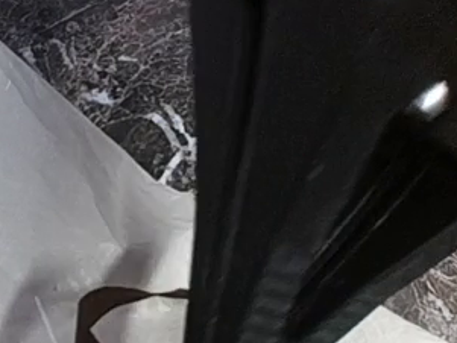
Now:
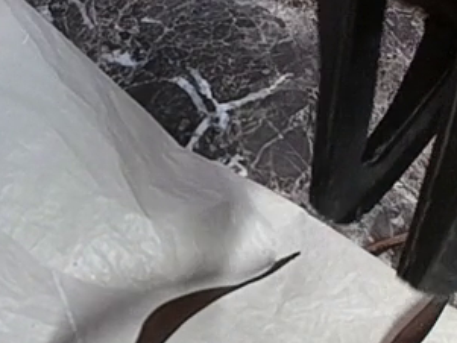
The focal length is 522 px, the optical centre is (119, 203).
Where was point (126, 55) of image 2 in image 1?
[104, 93]
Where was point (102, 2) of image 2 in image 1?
[81, 42]
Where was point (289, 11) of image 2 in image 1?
hidden
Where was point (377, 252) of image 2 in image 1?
hidden
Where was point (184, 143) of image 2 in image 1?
[157, 176]
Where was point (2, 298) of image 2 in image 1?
out of view
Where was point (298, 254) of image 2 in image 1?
hidden
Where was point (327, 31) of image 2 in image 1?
moved
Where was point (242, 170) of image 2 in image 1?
hidden
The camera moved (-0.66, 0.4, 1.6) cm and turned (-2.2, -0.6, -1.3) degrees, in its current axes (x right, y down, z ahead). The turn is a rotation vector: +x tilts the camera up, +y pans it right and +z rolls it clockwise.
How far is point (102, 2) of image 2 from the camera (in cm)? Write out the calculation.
Same point in image 1: (81, 42)
Lens distortion: too large to triangulate
Estimated depth ≈ 23.9 cm
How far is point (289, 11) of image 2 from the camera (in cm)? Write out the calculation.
Same point in image 1: hidden, so can't triangulate
Estimated depth ≈ 25.3 cm
